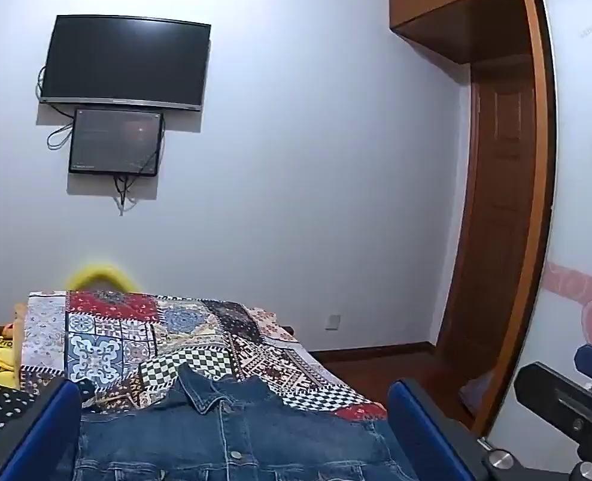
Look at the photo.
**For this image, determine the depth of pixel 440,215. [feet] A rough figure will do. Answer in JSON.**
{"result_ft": 8}

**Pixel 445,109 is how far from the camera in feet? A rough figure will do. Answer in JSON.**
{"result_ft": 7}

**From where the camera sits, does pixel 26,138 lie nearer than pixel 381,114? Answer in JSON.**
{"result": true}

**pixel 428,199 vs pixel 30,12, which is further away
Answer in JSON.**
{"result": "pixel 428,199"}

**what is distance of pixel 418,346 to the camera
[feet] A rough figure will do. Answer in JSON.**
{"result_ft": 8}

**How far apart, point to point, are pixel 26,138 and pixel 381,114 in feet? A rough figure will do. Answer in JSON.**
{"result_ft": 6}

